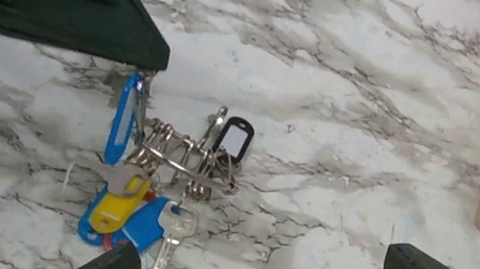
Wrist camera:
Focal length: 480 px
jaw tips to the yellow tag at (113,210) forward along the gripper's axis: 0.098 meters
fingers to the blue tag at (142,231) forward along the gripper's axis: 0.090 meters
the yellow tag at (113,210) left-right offset relative to the gripper: left 0.096 meters
the blue tag at (142,231) lateral offset from jaws: left 0.079 meters
